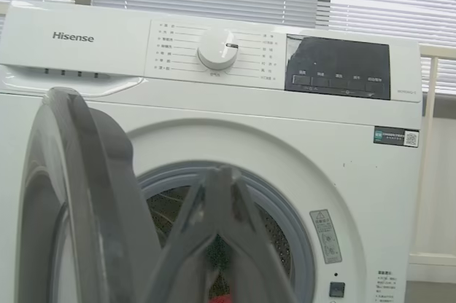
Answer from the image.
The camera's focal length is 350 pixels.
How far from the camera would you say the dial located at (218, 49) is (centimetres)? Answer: ~46 cm.
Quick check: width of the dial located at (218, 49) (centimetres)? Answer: ~5 cm.
